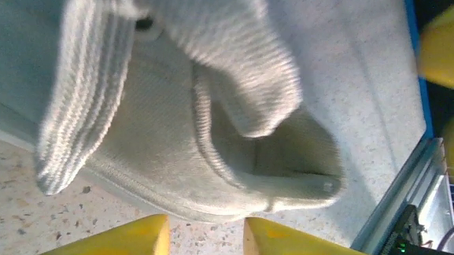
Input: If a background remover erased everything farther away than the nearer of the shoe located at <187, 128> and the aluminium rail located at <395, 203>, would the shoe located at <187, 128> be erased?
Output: no
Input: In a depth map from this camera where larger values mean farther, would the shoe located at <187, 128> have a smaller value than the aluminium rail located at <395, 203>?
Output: yes
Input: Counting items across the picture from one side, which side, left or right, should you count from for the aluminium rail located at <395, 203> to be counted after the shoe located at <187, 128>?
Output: left
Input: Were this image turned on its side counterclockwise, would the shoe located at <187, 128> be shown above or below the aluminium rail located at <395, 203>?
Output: below
